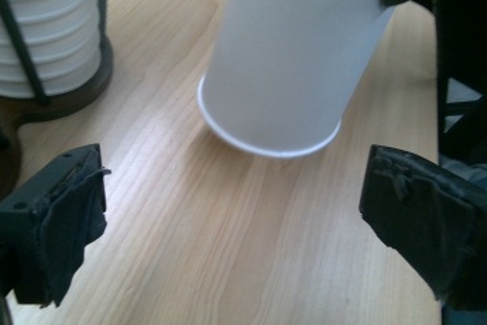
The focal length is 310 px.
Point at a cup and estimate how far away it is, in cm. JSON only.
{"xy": [290, 64], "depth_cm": 14.2}
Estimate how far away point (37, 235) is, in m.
0.06
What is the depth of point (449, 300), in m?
0.06
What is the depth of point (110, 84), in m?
0.23
